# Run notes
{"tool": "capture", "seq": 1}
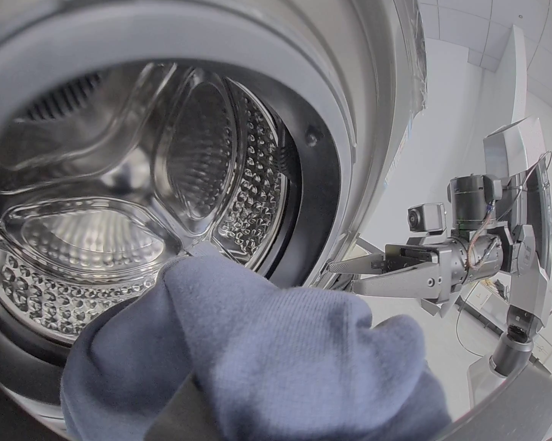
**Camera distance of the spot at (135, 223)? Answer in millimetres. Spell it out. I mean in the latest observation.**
three hundred thirty-four millimetres

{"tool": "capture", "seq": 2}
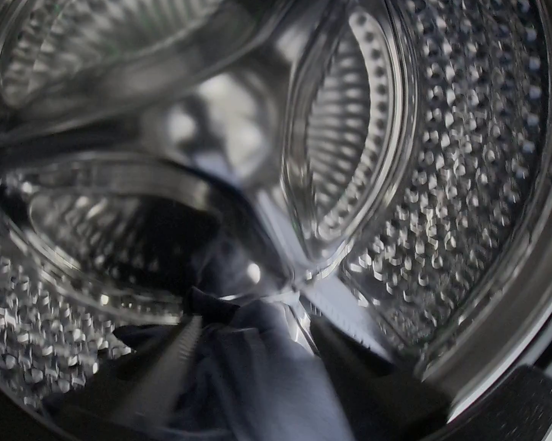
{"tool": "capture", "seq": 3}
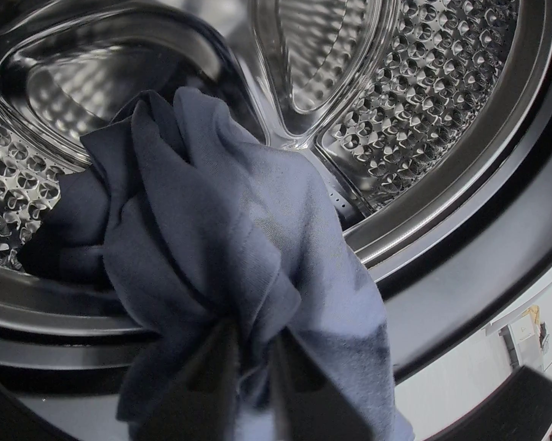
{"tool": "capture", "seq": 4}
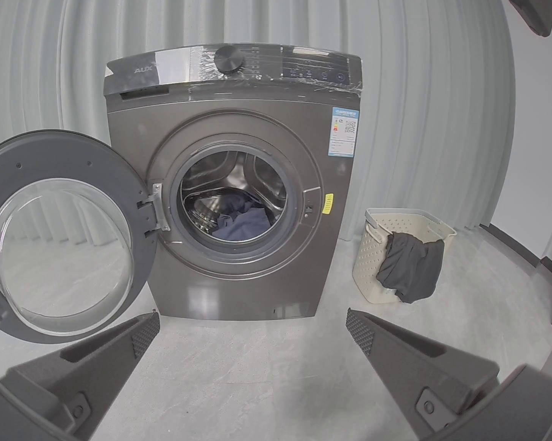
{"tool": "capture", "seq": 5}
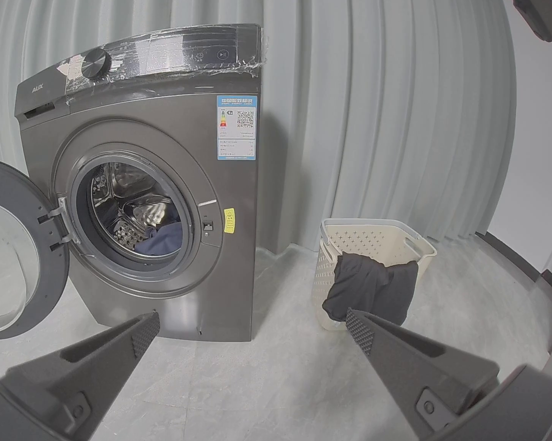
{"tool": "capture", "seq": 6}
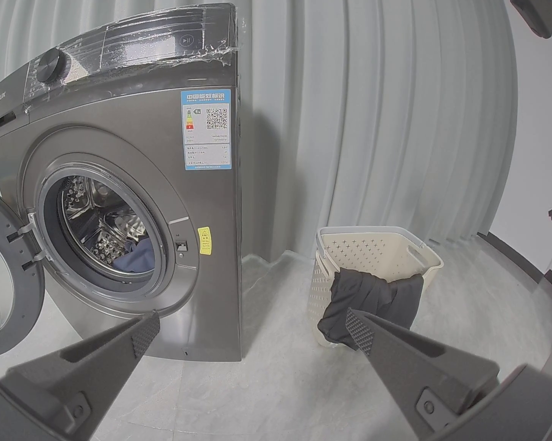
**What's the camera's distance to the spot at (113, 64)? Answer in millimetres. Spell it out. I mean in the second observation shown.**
eighty-two millimetres

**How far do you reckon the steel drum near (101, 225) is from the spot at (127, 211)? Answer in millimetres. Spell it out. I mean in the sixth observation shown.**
one hundred thirty-four millimetres

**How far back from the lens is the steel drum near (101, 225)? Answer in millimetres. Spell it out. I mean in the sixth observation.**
five hundred fifty-seven millimetres

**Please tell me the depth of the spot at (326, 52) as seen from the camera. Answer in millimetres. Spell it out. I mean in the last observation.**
six hundred forty millimetres

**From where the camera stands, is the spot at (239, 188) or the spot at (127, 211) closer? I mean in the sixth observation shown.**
the spot at (239, 188)

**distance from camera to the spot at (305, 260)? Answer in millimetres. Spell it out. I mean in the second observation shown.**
two hundred sixty-six millimetres

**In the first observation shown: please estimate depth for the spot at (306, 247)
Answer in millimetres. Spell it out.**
two hundred thirty-two millimetres

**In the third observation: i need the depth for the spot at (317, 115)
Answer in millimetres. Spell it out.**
two hundred ninety-seven millimetres

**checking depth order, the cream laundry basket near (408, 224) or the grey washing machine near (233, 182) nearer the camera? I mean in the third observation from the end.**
the grey washing machine

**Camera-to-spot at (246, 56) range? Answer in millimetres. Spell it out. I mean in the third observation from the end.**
three hundred twenty-one millimetres

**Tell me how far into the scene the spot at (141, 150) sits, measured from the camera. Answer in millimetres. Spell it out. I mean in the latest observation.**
two hundred thirty-three millimetres

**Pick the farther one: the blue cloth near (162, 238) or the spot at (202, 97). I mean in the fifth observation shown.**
the blue cloth near (162, 238)

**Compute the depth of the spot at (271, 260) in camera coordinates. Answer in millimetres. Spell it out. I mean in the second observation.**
two hundred forty millimetres

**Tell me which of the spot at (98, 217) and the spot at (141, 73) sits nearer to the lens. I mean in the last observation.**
the spot at (141, 73)

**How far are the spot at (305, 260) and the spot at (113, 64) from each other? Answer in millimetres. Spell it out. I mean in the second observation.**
two hundred eighty-five millimetres

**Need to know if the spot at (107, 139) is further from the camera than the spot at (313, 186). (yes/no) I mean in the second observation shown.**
no

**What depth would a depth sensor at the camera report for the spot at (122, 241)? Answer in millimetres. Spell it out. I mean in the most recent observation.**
five hundred seventy millimetres

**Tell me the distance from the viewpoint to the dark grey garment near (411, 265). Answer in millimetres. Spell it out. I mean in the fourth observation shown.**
six hundred twenty-five millimetres

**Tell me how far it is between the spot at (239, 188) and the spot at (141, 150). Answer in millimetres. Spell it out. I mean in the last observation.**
one hundred sixty-two millimetres

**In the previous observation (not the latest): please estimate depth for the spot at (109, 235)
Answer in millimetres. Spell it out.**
four hundred forty-three millimetres

